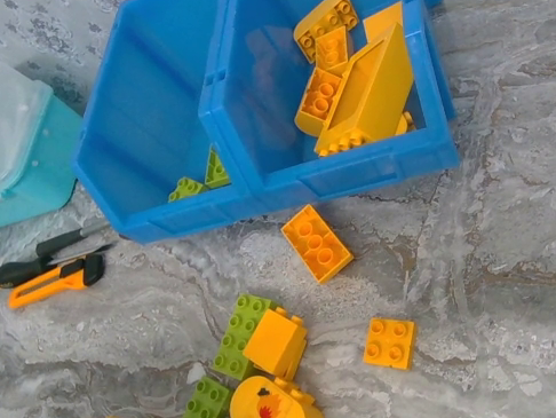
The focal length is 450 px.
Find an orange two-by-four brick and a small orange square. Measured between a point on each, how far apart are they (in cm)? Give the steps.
Orange two-by-four brick: pixel (325, 255), depth ≈ 33.9 cm
Small orange square: pixel (389, 347), depth ≈ 29.8 cm
Offset across the image ≈ 7.6 cm
Depth offset = 33.9 - 29.8 = 4.1 cm
Straight-line distance = √(offset across the image² + depth offset²) = √(7.6² + 4.1²) = 8.6 cm
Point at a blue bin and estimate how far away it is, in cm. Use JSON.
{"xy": [158, 111], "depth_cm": 46.6}
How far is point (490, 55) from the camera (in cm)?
36.2
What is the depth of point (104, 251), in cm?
49.8
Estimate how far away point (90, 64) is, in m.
0.590
